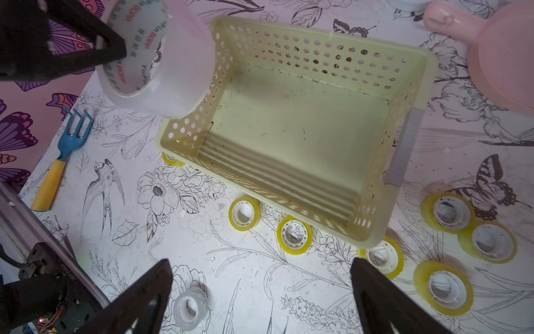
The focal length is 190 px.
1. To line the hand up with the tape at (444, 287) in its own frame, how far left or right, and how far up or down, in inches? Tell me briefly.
You'd move 8.6 inches to the right and 5.4 inches down.
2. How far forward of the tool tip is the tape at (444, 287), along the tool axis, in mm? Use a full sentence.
Moving straight along its axis, the tool tip reaches the level of the tape at (444, 287) after 79 millimeters.
